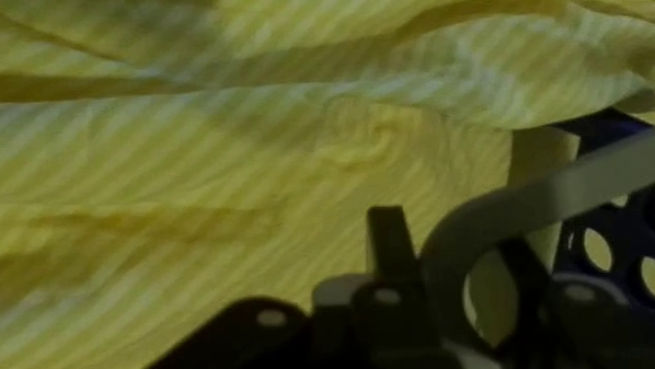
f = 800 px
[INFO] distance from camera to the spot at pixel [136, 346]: 26 cm
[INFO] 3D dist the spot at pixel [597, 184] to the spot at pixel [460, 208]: 3 cm
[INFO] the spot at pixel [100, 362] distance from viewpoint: 26 cm
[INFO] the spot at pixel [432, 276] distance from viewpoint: 15 cm
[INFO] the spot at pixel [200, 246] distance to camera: 26 cm
